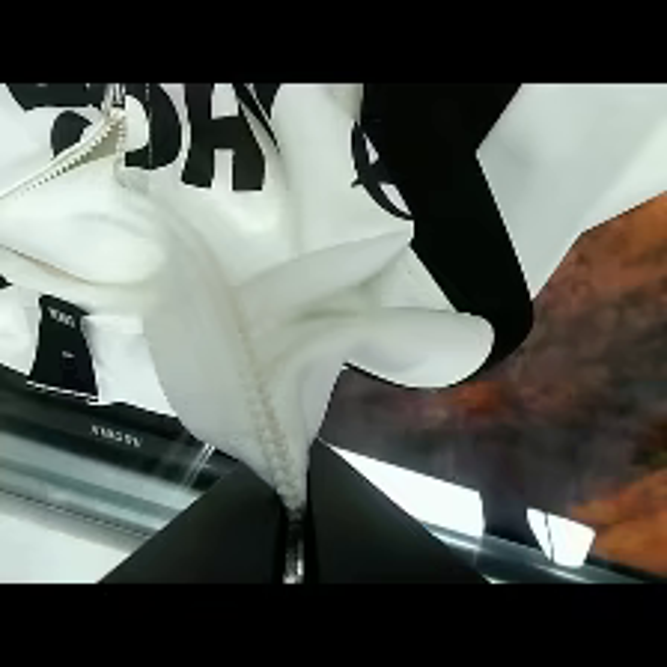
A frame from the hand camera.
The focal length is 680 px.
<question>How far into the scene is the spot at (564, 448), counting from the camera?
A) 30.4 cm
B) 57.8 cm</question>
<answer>A) 30.4 cm</answer>
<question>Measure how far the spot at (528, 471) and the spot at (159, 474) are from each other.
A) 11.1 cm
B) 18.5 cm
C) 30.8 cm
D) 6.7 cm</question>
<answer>B) 18.5 cm</answer>
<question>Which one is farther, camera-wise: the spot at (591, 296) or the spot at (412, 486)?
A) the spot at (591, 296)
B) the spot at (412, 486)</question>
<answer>B) the spot at (412, 486)</answer>
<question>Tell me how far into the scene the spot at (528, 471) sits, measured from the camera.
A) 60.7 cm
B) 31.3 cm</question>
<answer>B) 31.3 cm</answer>
